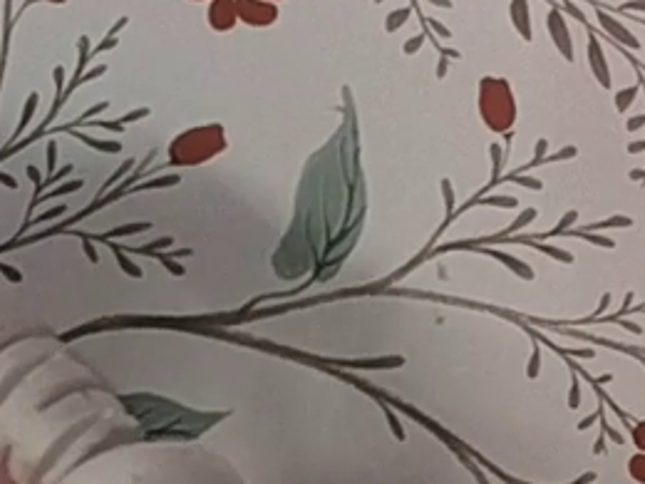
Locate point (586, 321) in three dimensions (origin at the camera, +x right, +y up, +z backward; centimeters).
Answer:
(4.1, -1.2, -12.7)

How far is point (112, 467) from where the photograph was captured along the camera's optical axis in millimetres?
77

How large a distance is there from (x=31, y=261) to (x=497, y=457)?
80 mm

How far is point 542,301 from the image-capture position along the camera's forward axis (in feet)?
0.421

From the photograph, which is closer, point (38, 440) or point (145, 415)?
point (38, 440)

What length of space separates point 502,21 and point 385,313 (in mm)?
54

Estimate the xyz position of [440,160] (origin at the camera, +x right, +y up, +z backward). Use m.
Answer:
(0.019, 0.013, -0.134)

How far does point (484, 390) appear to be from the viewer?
12.6 centimetres

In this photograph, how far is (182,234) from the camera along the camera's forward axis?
5.24 inches

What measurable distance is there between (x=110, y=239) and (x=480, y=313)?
6.0 cm

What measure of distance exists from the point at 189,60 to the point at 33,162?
32 millimetres

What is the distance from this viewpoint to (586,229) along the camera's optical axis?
0.131 m

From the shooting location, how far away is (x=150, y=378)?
128 mm

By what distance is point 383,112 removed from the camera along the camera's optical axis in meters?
0.136

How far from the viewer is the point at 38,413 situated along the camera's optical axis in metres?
0.079

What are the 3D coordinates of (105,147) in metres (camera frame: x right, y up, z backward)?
(-0.036, 0.016, -0.137)

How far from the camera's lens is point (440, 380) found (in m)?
0.126

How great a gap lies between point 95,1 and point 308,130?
0.152 feet

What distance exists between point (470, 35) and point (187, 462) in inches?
3.53

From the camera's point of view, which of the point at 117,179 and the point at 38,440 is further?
the point at 117,179
